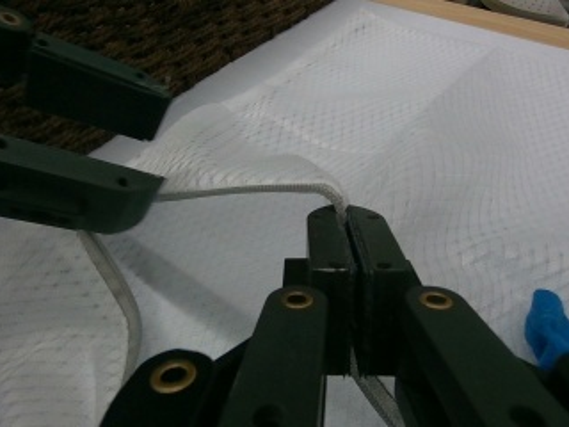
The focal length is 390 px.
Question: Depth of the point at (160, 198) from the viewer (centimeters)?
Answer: about 13.1 centimeters

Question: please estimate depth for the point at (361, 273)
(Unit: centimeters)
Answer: about 7.9 centimeters

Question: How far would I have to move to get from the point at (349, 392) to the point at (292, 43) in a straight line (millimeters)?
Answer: about 292 millimeters

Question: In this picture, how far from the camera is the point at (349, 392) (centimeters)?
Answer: about 14.8 centimeters

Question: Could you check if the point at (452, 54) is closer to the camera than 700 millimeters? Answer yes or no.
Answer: yes

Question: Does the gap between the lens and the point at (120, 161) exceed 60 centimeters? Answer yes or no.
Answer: no

